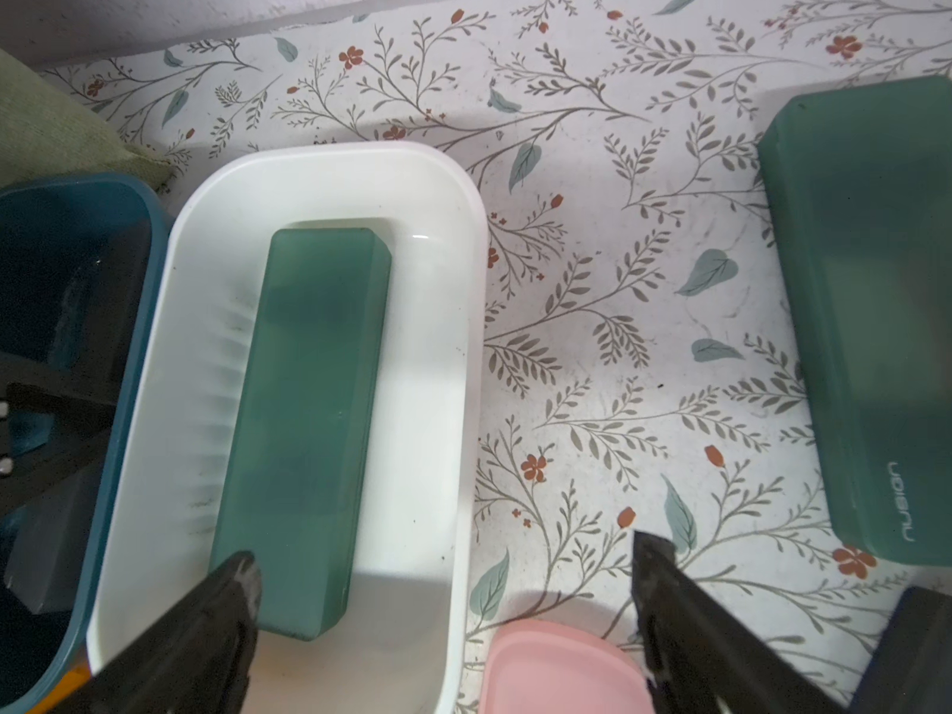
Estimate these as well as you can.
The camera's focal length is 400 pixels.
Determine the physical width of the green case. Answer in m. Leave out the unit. 0.072
